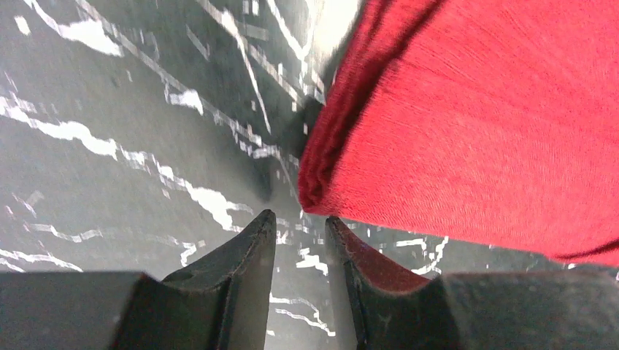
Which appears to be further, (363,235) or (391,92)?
(363,235)

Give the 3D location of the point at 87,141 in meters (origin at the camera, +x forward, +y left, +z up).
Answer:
(0.118, 0.082, 0.014)

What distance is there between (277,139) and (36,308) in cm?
10.6

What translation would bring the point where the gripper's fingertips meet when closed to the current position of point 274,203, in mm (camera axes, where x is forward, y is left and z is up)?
(5, 12, 5)

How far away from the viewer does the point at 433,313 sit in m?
0.03

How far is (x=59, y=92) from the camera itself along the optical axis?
4.17 inches

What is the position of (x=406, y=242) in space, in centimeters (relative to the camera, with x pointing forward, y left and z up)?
(19.2, -6.2, -3.9)

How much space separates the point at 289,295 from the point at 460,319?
18.9 cm

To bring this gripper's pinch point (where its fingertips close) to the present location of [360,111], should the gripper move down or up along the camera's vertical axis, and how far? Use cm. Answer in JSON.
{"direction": "up", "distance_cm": 4.4}

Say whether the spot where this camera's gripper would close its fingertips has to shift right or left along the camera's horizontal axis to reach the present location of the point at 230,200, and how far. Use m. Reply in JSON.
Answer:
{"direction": "left", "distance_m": 0.032}

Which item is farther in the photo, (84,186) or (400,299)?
(84,186)

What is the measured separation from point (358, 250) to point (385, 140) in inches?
2.24

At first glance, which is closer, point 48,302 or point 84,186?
point 48,302

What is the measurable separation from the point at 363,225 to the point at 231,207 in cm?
7.2

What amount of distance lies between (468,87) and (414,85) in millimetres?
23

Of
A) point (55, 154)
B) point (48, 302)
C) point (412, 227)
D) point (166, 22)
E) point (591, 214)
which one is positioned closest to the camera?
point (48, 302)

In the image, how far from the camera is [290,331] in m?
0.24

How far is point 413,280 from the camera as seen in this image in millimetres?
71

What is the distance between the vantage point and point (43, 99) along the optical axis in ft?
0.35

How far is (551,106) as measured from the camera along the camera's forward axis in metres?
0.14

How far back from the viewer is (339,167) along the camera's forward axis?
13.5 centimetres

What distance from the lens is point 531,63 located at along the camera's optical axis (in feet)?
0.41

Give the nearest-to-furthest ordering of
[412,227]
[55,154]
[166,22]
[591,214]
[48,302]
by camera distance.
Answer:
[48,302]
[166,22]
[55,154]
[412,227]
[591,214]

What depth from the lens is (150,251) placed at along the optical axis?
0.16m

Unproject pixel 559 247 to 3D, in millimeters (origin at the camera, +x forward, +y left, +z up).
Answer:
(197, -162, -44)

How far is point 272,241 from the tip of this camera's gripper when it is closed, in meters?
0.02

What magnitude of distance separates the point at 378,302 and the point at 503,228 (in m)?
0.17
